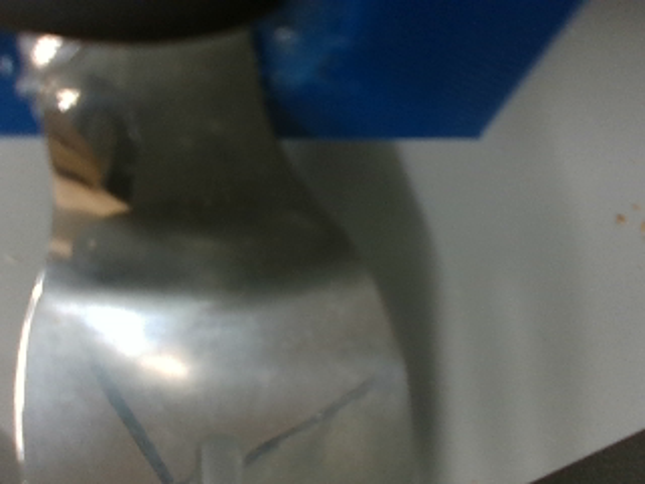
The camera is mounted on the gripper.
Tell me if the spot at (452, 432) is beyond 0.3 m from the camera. No
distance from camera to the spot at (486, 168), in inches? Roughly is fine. Approx. 4 in
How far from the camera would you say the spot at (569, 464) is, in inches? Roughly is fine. Approx. 5 in
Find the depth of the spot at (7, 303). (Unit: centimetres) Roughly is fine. Approx. 9 cm
